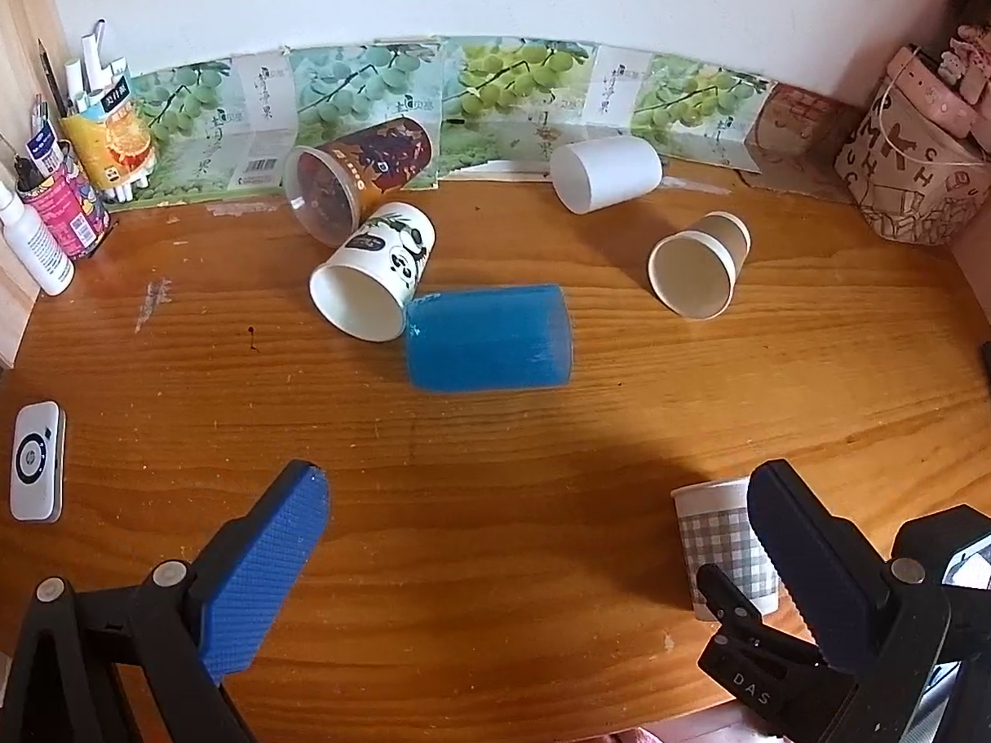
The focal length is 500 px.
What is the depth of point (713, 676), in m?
0.179
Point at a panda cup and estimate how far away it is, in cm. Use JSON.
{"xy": [373, 282], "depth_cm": 31.7}
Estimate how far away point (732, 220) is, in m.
0.396
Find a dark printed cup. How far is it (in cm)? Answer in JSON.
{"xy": [361, 176], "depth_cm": 34.8}
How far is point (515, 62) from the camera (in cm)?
45.1
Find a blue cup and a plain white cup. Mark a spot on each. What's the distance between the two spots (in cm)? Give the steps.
Blue cup: at (488, 339), depth ≈ 30.0 cm
Plain white cup: at (606, 174), depth ≈ 41.2 cm
Gap across the image ≈ 16.3 cm
Depth gap = 41.2 − 30.0 = 11.2 cm
Distance = √(gap across the image² + depth gap²) = √(16.3² + 11.2²) = 19.8 cm
